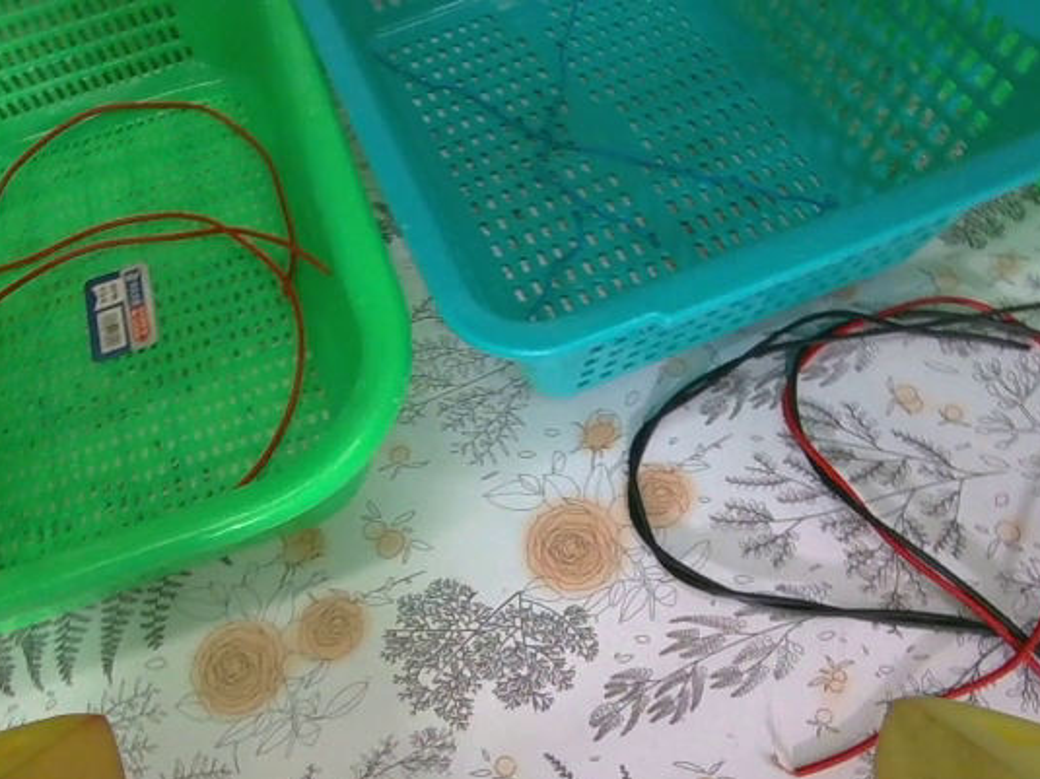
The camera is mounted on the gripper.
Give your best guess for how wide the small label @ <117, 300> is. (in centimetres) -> Around 3.5 cm
